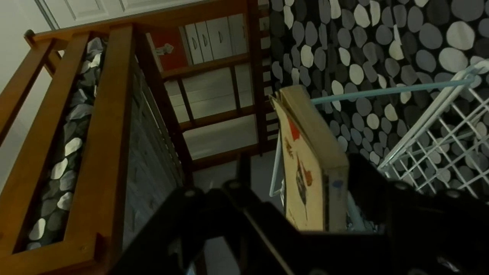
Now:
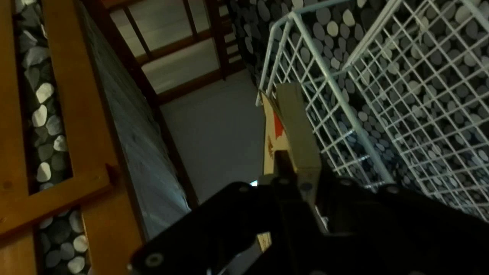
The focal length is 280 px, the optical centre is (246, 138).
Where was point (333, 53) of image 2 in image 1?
[372, 147]
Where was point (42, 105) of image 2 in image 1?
[65, 158]
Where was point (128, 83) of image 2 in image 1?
[165, 146]
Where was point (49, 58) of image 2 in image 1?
[90, 115]
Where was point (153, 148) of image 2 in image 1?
hidden
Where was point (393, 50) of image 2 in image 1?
[442, 155]
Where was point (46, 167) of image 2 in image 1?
[41, 224]
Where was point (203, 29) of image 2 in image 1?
[247, 105]
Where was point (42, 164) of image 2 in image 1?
[40, 220]
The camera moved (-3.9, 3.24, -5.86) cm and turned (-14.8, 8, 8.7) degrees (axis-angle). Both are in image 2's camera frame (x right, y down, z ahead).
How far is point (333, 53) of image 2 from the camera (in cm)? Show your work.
In image 1: (372, 147)
Lens distortion: small
Without the rotation = (372, 147) rotated by (14.8, -8, -8.7) degrees = (325, 59)
Parallax in x = 325 − 333 = -8 px, too small to triangulate
Depth by eye ≈ 85.3 cm
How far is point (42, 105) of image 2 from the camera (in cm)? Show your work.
In image 1: (65, 158)
Lens distortion: small
Without the rotation = (65, 158) rotated by (14.8, -8, -8.7) degrees = (3, 117)
Parallax in x = 3 − 42 = -39 px
Pixels from centre = 3 − 246 = -243 px
Depth = (focal length × move right − pixels from centre × move ahead) ÷ parallax = (280 × (-3.9) − (-243) × (-5.86)) ÷ (-39) = (-1092 − 1423.98) ÷ (-39) = -2515.98 ÷ (-39) = 64.5 cm
